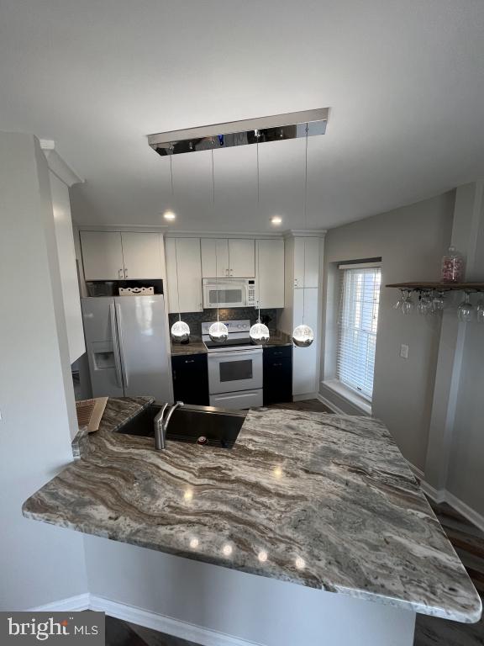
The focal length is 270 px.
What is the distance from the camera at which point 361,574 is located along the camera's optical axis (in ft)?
2.68

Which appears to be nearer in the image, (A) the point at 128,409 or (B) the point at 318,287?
(A) the point at 128,409

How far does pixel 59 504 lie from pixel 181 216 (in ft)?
7.81

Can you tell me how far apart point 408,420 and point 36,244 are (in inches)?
118

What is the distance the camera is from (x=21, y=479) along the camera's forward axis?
1.29 metres

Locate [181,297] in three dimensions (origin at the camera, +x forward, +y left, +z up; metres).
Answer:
(3.52, 0.80, 0.34)

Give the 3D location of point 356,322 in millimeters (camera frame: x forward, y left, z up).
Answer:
(3305, -1422, 5)

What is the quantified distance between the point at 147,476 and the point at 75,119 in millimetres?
1551

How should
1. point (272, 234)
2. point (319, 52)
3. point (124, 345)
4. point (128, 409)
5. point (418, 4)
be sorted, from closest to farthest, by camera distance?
1. point (418, 4)
2. point (319, 52)
3. point (128, 409)
4. point (124, 345)
5. point (272, 234)

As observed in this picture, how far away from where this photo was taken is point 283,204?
231 cm

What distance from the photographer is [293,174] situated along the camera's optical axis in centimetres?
162

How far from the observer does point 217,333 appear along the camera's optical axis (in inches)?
65.2

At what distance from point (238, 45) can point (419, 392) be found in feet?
8.56

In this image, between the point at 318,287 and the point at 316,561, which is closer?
the point at 316,561

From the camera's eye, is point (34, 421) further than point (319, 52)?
Yes

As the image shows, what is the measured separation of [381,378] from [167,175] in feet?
8.72

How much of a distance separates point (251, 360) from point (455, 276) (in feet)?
7.53

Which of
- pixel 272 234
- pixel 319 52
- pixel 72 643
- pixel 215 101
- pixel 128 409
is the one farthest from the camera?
pixel 272 234

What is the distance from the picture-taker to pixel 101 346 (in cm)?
293

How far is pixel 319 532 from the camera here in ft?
3.13

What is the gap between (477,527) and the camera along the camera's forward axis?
192 cm

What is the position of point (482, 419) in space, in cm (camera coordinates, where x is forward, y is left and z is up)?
(187, -169, -67)

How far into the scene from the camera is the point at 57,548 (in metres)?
1.39
